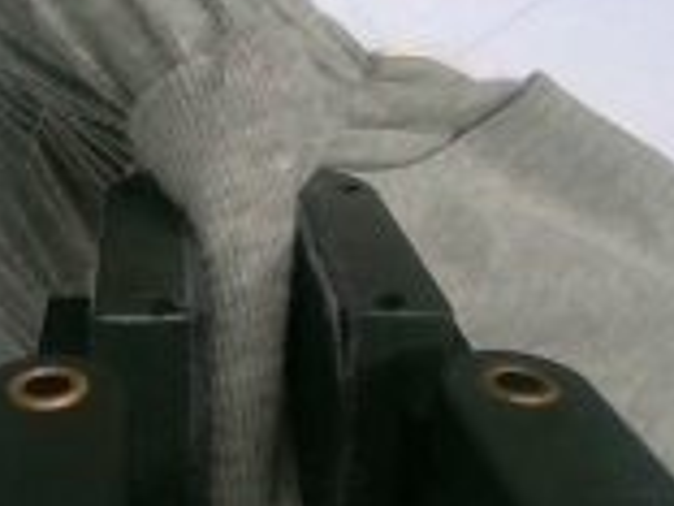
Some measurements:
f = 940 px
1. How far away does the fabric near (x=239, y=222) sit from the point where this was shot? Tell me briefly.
That's 3.9 in.
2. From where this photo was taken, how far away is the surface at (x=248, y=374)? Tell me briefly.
I'd say 3.8 in.
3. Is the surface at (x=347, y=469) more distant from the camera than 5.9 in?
nope
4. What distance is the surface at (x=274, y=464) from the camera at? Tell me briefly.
3.9 in.
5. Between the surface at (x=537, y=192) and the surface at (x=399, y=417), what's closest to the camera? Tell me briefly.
The surface at (x=399, y=417), it seems.
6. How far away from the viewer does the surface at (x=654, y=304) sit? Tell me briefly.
Looks like 11.7 in.
